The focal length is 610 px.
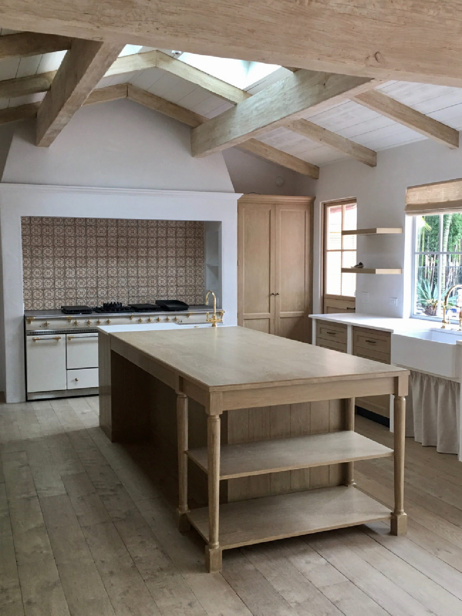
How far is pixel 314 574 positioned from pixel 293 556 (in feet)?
0.64

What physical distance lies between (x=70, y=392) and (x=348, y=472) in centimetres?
363

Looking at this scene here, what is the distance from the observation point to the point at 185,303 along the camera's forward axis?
23.8 feet

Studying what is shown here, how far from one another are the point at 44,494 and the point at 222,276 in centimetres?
365

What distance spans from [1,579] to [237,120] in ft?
13.7

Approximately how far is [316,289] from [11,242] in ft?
11.5

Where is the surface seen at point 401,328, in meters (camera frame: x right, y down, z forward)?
(1.43, 0.17, 5.11)

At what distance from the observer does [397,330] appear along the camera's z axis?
16.5 ft

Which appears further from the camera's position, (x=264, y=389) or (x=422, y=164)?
(x=422, y=164)

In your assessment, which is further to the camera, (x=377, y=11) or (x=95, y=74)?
(x=95, y=74)

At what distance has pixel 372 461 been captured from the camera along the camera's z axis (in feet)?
14.1

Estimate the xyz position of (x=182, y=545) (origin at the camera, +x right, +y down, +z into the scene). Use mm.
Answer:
(-246, 1198, 3068)

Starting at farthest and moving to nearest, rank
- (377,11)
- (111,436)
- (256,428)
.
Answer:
(111,436)
(256,428)
(377,11)

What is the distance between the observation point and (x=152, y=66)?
5434 mm

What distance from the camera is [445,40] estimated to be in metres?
2.55

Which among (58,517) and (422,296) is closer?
(58,517)

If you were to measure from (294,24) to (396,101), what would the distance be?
2.82m

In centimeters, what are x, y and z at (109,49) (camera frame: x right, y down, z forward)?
(-68, -146, 343)

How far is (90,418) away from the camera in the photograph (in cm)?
554

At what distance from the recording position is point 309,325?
7512 mm

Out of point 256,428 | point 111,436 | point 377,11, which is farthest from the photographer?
point 111,436

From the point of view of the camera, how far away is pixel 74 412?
18.8 feet

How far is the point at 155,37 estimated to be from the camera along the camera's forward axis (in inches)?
86.4
